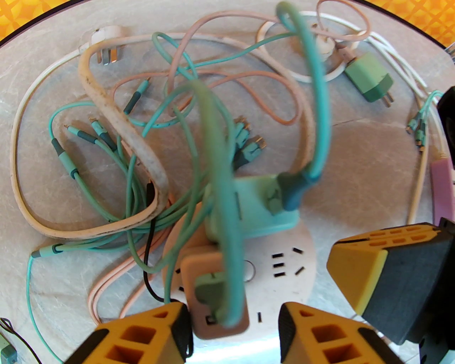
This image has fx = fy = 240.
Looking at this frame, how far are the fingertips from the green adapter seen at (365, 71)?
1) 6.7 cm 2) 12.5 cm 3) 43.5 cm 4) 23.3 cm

4

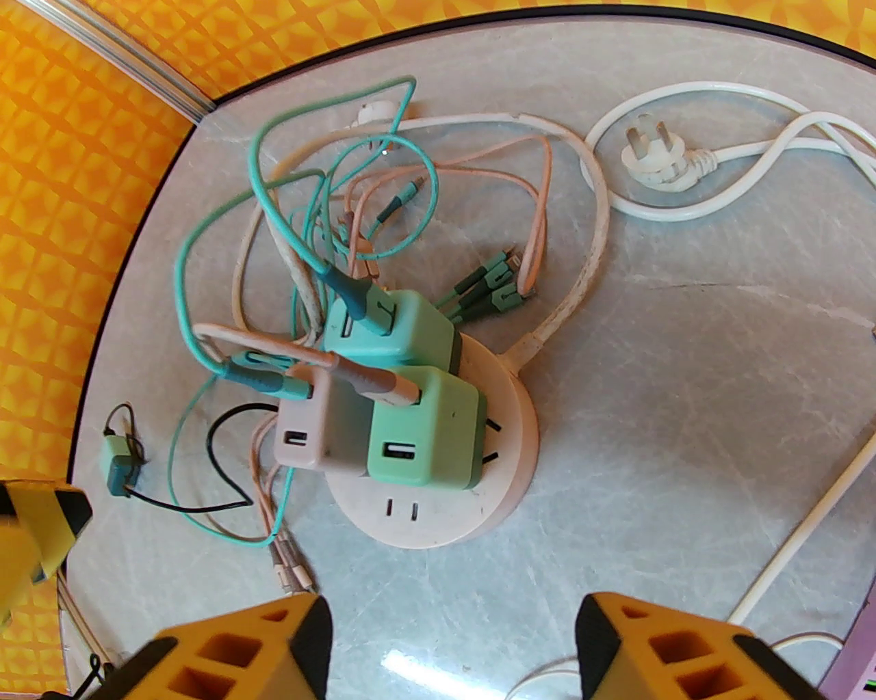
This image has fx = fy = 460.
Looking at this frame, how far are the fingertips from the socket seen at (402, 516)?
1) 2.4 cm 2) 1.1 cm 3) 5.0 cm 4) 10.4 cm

4

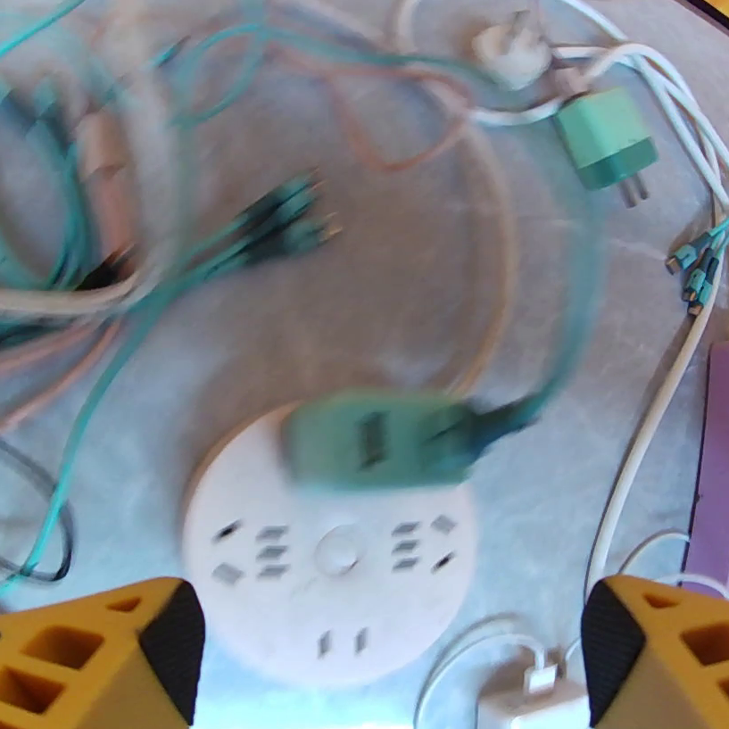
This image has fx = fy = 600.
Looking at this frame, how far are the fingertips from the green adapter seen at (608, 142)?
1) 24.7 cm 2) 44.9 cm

1

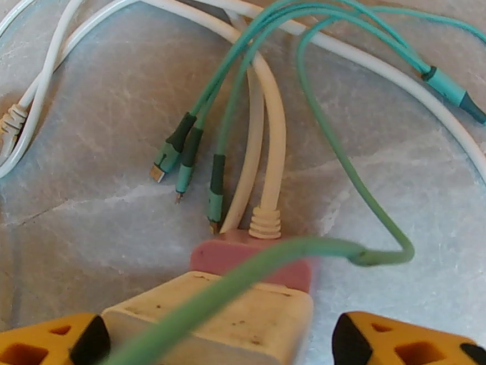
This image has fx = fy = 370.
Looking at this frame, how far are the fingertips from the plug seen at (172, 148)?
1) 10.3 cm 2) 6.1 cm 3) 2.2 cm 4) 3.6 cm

1

